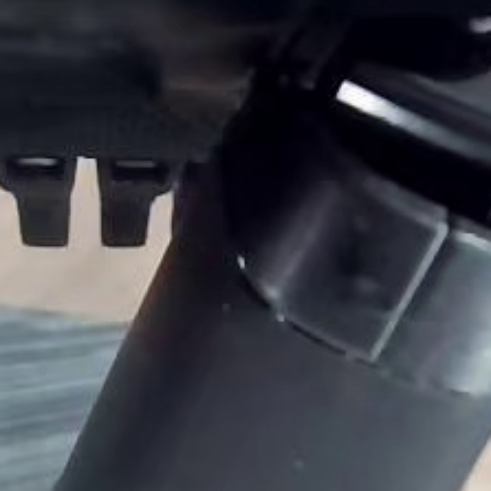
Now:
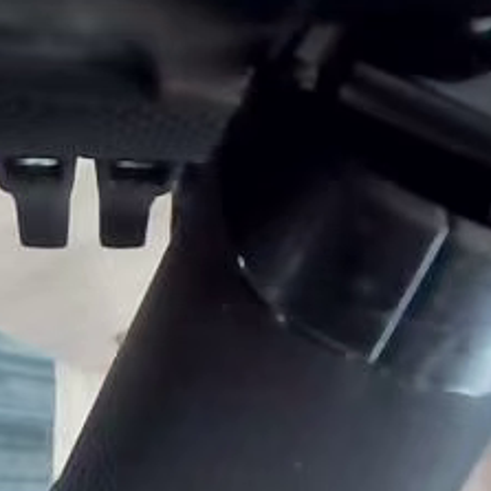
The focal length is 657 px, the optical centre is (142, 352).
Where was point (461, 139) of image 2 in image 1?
on the gripper
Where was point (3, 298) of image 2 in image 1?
[65, 284]
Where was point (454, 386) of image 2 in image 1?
on the gripper
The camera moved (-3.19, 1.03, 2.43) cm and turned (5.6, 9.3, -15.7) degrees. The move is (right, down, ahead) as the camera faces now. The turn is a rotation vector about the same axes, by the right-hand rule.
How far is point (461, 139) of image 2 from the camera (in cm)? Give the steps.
Same point in image 1: it moves with the camera, so can't triangulate
Depth by eye ≈ 5.1 cm
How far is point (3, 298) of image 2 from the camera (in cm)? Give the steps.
Same point in image 1: (65, 284)
Lens distortion: small
With the camera's turn undone = (65, 284) rotated by (-5.6, -9.3, 15.7) degrees = (-31, 313)
Shift in x = -31 − 3 = -34 px
Pixels from centre = -31 − 142 = -173 px
Depth = (focal length × move right − pixels from centre × move ahead) / shift = (657 × (-3.19) − (-173) × 2.43) / (-34) = (-2095.83 − (-420.39)) / (-34) = -1675.44 / (-34) = 49.3 cm
